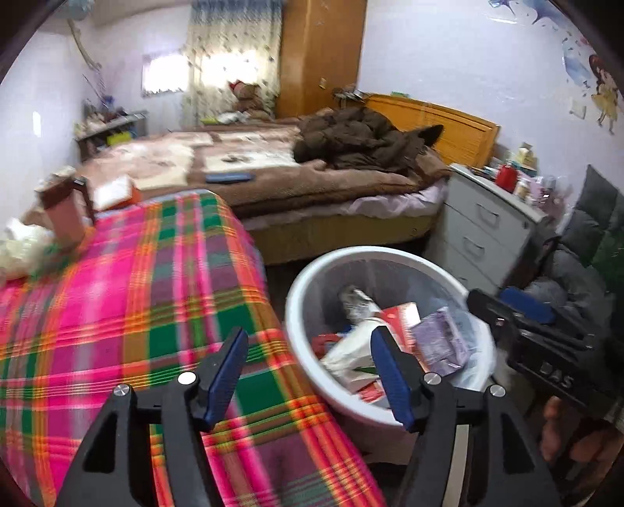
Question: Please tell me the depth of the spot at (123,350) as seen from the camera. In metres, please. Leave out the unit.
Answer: 0.169

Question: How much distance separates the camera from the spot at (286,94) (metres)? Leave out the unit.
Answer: 1.824

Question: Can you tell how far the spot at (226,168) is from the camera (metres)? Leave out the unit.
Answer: 0.746

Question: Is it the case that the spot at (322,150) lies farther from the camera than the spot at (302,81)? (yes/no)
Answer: no

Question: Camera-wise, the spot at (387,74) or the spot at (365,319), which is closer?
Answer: spot at (365,319)

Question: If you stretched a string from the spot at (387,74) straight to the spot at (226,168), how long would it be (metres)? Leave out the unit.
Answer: 1.526

